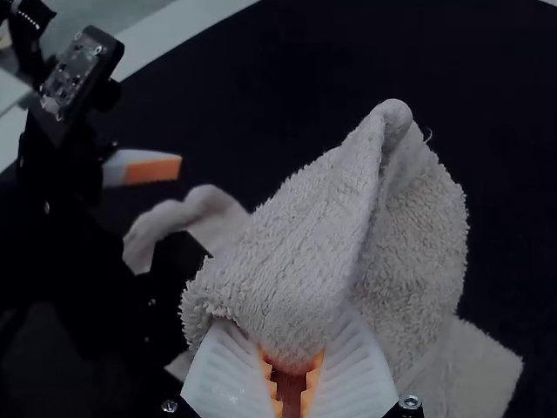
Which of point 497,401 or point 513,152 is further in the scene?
point 513,152

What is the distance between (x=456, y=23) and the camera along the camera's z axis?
19.34 inches

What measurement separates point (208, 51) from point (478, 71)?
1.003 ft

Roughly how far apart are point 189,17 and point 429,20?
1.157ft

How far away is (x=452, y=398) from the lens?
209 millimetres

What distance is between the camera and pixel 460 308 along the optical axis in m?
0.256

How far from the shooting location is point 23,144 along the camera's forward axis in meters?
0.177

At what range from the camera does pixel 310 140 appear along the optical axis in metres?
0.380

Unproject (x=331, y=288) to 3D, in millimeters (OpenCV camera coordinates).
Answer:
(11, 17, 114)

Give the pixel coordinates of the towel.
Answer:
[304,236]

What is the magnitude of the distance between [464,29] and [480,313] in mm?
370

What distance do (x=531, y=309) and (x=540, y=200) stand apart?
92 millimetres

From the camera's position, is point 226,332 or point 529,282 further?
point 529,282

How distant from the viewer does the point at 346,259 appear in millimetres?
117

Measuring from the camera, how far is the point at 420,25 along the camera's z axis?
0.495 m

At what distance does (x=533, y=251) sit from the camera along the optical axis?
270mm

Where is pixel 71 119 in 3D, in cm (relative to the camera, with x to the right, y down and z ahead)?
(-7.6, -3.5, 15.4)

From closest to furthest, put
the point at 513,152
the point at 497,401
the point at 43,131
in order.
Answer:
the point at 43,131, the point at 497,401, the point at 513,152
